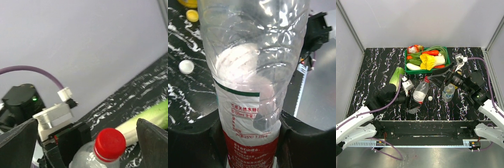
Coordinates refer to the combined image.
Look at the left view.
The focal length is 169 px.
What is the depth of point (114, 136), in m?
0.183
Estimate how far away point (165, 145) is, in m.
0.093
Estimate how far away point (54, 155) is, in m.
0.261
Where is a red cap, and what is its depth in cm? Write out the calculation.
Location: (109, 144)
Edge pixels: (110, 128), (110, 161)
Span in pixels = 161 - 128 = 33 px
Actual span ≈ 3.5 cm
Depth = focal length * actual span / span in pixels = 169 * 3.5 / 33 = 17.9 cm
